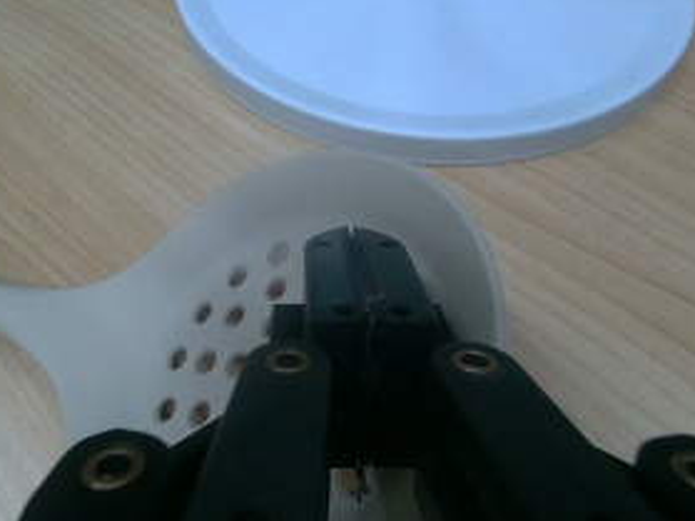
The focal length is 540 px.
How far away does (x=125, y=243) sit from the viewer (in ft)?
0.528

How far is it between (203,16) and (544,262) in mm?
153

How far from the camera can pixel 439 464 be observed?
0.243 ft

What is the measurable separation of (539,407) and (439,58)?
15.8 centimetres

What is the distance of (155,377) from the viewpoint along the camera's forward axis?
0.403 ft

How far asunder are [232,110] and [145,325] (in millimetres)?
91

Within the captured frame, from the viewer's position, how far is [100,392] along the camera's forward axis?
0.394 ft

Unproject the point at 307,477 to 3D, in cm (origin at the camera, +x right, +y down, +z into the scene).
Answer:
(-0.4, 2.1, 5.3)

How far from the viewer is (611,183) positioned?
7.20 inches

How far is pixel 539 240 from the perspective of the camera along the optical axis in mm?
169

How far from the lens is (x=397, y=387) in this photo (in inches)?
3.21

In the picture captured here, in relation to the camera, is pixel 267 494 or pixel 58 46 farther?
pixel 58 46

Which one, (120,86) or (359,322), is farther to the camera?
(120,86)

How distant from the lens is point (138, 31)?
214 mm

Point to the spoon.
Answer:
(205,315)

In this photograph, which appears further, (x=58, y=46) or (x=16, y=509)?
(x=58, y=46)

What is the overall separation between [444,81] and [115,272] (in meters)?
0.126

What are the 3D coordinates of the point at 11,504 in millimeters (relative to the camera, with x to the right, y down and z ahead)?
(-80, 58, 122)
